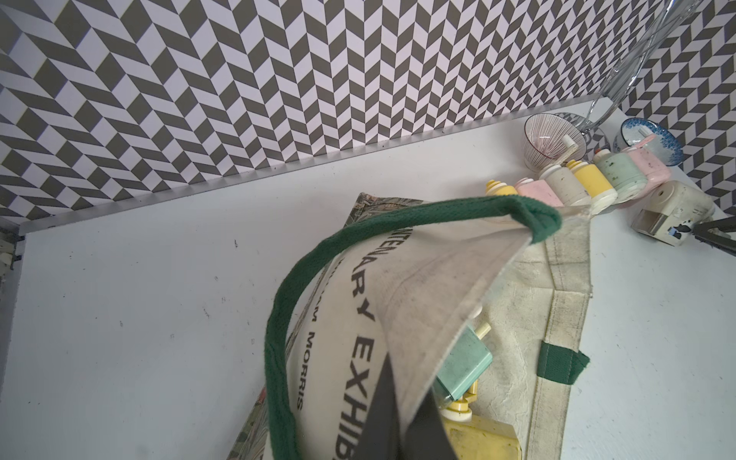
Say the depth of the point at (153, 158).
0.391 metres

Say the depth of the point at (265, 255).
0.404 metres

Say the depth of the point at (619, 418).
0.352 metres

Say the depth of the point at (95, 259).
0.366 metres

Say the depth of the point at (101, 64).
0.290 metres

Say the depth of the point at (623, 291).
0.457 metres

